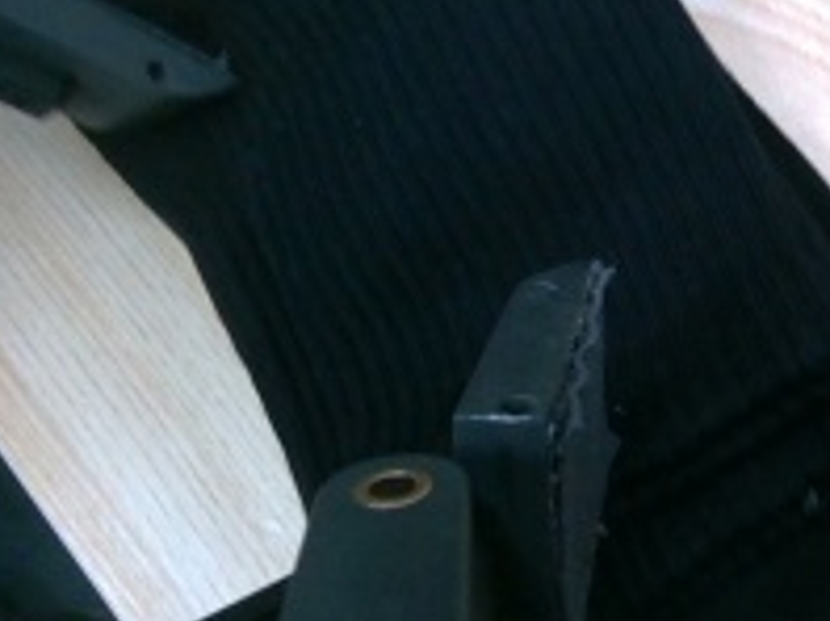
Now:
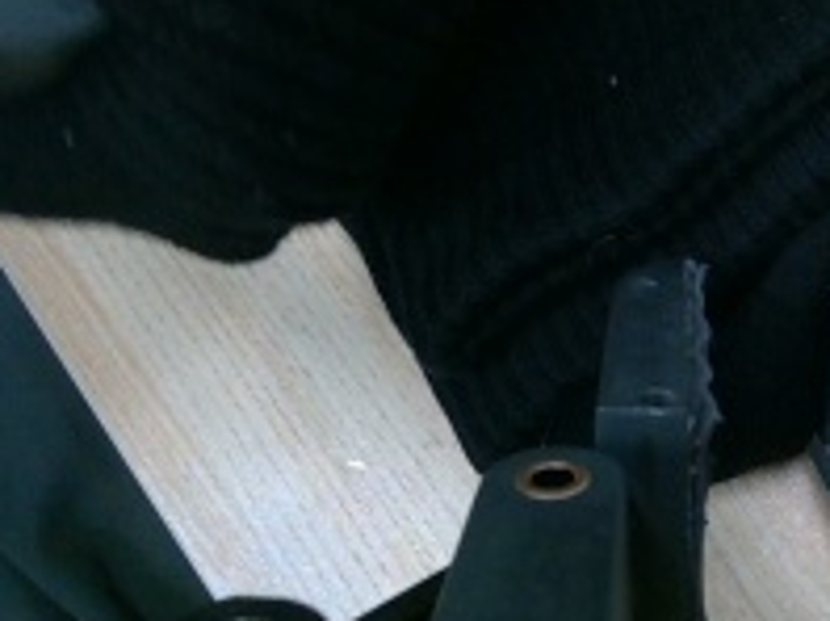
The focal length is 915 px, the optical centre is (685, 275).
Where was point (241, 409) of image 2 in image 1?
[161, 476]
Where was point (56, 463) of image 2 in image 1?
out of view
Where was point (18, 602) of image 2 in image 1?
out of view
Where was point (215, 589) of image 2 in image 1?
out of view
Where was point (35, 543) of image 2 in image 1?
out of view
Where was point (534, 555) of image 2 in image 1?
on the gripper
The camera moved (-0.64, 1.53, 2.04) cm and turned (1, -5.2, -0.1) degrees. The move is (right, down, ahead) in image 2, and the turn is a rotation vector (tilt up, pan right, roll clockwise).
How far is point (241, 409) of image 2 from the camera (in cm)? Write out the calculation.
Same point in image 1: (161, 476)
Lens distortion: small
Corrected for the turn = (161, 476) rotated by (-1, 5.2, 0.1) degrees = (264, 482)
Disparity in y = 482 - 409 = 73 px
Pixels from centre = 482 - 275 = 207 px
Depth = (focal length * move down - pixels from centre * move ahead) / disparity = (915 * 1.53 - 207 * 2.04) / 73 = (1399.95 - 422.28) / 73 = 977.67 / 73 = 13.4 cm
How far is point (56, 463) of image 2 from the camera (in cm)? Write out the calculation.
Same point in image 1: out of view, so can't triangulate
Estimated depth: about 21.1 cm
